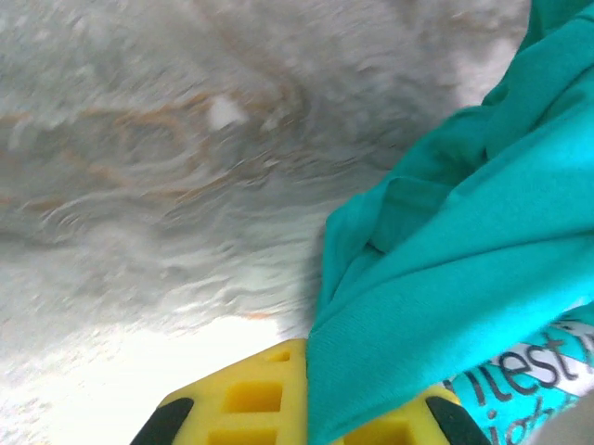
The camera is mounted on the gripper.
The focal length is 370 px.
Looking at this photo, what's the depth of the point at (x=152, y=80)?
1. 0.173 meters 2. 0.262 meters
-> 1
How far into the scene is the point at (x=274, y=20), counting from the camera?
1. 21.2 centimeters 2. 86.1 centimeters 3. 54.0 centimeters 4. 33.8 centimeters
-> 1
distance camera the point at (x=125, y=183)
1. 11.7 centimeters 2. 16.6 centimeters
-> 2
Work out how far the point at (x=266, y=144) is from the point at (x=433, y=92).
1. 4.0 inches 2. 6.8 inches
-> 2
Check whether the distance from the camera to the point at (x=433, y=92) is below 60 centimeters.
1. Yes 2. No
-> 1
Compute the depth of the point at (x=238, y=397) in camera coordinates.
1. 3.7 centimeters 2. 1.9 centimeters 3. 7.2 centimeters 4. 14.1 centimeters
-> 3
